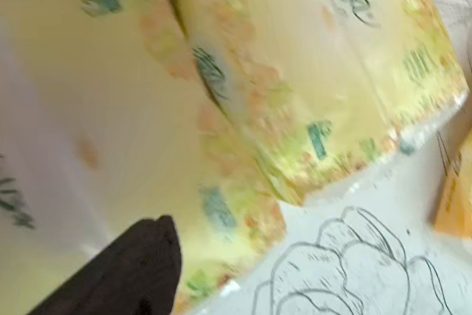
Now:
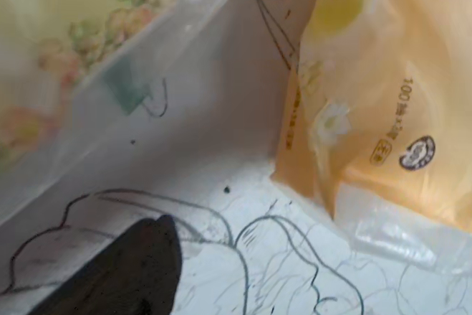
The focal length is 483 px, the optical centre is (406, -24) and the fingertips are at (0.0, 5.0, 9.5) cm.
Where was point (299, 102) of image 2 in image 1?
[455, 185]
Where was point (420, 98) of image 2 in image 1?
out of view
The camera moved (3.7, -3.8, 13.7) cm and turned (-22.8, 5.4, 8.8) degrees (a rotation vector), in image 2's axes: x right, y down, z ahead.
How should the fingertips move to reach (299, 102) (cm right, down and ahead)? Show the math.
In image 1: (455, 185)
Lens distortion: small, but non-square pixels can throw off triangulation
Estimated depth ≈ 13.3 cm
Right of the camera ≈ -2.9 cm
Down from the camera ≈ 3.3 cm
From the fingertips = (right, down, depth) - fingertips = (-2.9, 3.3, 13.3) - (0.0, 5.0, 9.5) = (-2.9, -1.7, 3.8) cm
Between the fingers? no
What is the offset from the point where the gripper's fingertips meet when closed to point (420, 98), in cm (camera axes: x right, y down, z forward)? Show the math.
In image 1: out of view, so can't triangulate
Estimated depth ≈ 12.1 cm
Right of the camera ≈ 0.4 cm
Down from the camera ≈ 2.9 cm
From the fingertips = (right, down, depth) - fingertips = (0.4, 2.9, 12.1) - (0.0, 5.0, 9.5) = (0.4, -2.1, 2.6) cm
Between the fingers? no
